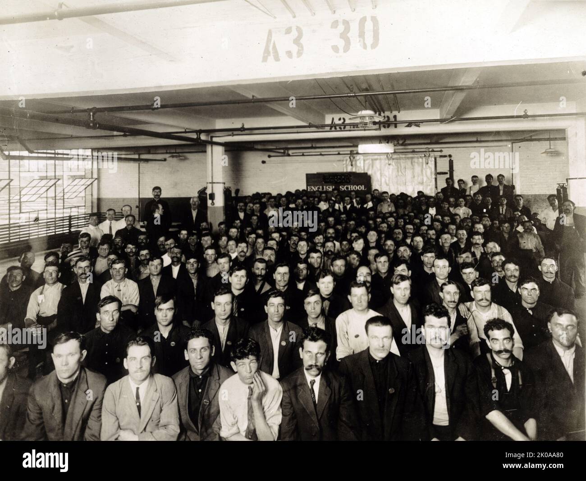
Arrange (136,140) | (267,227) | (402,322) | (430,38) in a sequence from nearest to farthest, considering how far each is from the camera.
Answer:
1. (430,38)
2. (402,322)
3. (267,227)
4. (136,140)

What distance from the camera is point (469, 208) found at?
26.1 ft

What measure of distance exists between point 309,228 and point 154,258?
2.99 m

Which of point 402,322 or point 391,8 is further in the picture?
point 402,322

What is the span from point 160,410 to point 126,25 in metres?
2.86

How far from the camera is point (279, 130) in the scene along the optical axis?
8.82 m

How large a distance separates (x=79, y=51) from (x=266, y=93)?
105 inches

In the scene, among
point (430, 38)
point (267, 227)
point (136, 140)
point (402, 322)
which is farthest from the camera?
point (136, 140)

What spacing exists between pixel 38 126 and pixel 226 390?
7350mm

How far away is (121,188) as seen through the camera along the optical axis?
1192 cm

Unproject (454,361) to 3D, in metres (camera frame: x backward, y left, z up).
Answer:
(-2.98, -1.14, -0.86)

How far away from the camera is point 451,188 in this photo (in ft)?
31.4

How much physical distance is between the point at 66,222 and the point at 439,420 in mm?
7515

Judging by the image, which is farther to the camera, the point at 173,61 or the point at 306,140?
the point at 306,140

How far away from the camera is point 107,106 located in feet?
23.7

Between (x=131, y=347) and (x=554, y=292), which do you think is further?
(x=554, y=292)

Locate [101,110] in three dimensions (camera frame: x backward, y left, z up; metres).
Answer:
(-4.54, 2.06, 1.40)

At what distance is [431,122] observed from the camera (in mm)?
8102

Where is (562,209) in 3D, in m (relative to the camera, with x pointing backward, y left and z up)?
(-5.94, -3.80, 0.43)

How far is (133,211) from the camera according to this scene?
39.4 ft

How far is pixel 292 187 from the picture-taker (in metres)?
11.9

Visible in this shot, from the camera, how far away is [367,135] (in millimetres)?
7883

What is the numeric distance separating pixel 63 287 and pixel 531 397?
4296 millimetres
